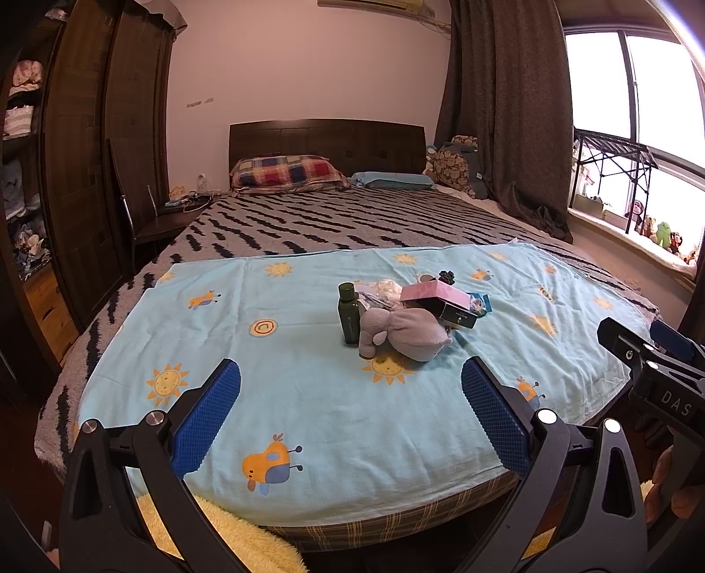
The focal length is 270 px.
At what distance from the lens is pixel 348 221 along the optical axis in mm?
927

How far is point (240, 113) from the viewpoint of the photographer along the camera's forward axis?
60.47 inches

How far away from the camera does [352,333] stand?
1.164 ft

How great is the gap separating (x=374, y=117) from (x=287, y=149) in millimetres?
695

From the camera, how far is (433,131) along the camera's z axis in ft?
6.219

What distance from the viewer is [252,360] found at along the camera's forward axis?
32.2 cm

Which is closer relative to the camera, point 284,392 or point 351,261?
point 284,392

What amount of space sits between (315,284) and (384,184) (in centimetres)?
130.2

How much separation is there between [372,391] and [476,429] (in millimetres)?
124

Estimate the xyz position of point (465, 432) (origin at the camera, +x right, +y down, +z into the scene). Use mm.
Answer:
(115, 151, 231)

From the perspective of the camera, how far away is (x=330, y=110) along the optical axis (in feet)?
5.500

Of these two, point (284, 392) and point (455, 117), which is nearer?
point (284, 392)

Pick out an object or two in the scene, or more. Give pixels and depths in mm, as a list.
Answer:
- dark wooden headboard (326, 139): 1736 mm
- plaid pillow (287, 174): 1433 mm
- teal pillow (392, 180): 1620 mm
- light blue sheet (309, 379): 300 mm

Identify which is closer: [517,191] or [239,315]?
[239,315]

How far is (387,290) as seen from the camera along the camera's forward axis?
44.0 cm

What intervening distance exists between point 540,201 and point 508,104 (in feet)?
2.030

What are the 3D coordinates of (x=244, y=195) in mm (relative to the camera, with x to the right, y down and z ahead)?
(-617, -506, 1401)

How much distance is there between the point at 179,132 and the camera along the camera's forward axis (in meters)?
1.471
